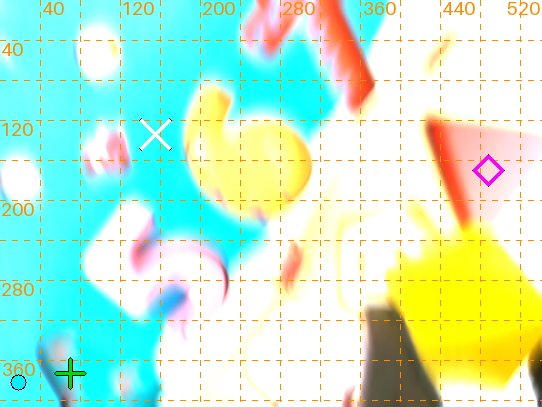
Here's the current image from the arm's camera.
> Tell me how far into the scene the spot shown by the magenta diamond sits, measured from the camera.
About 14.7 centimeters.
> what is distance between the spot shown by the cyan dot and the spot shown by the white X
Estimated: 8.7 centimeters.
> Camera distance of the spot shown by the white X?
It's roughly 14.6 centimeters from the lens.
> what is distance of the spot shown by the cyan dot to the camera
Somewhere near 15.8 centimeters.
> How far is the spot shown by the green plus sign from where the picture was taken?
16.2 centimeters from the camera.
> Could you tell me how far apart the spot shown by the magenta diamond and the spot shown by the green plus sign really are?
~13.9 centimeters
